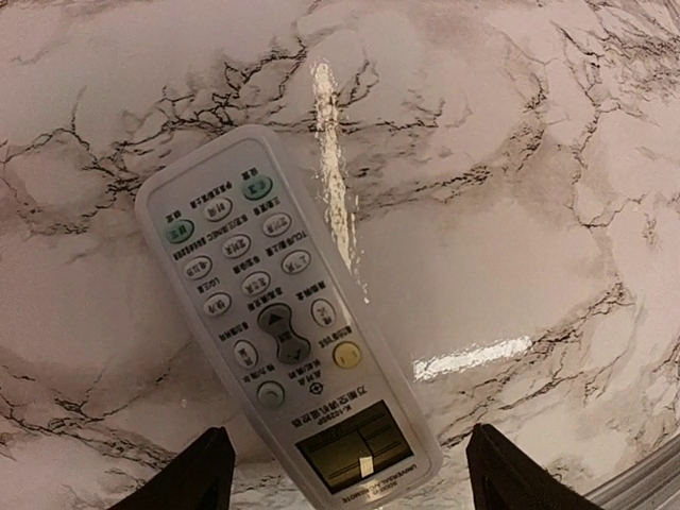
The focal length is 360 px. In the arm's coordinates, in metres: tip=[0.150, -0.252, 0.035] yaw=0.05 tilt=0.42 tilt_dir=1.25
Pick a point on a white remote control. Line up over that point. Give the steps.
White remote control: pixel (239, 239)
Where the gripper would land: (344, 430)
Gap right in the image ~ -0.029 m
Gap up in the image ~ 0.061 m
Image right, in the arm's axes = (cos(yaw), sin(yaw)) = (cos(0.05), sin(0.05)) = (0.999, 0.050)
Image up, in the arm's axes = (-sin(yaw), cos(yaw)) = (-0.050, 0.999)
Move = gap right * image right + gap up * image up = -0.029 * (0.999, 0.050) + 0.061 * (-0.050, 0.999) = (-0.032, 0.059) m
Goal = tip + move = (0.150, -0.252) + (-0.032, 0.059) = (0.118, -0.193) m
Distance to move = sqrt((-0.032)**2 + 0.059**2) = 0.067 m
Lined up to begin with (within 0.02 m)? 0.067 >= 0.02, so no
